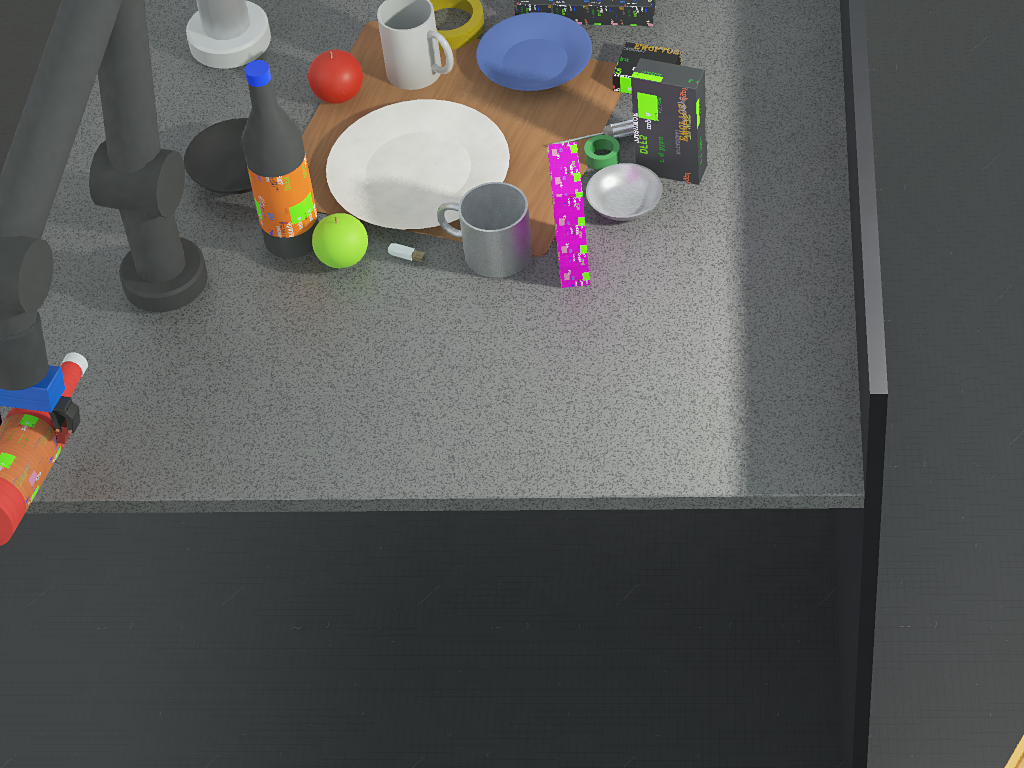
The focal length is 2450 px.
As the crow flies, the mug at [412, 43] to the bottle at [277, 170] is 1 foot.
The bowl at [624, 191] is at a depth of 11 feet.
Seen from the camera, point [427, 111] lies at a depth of 11 feet.
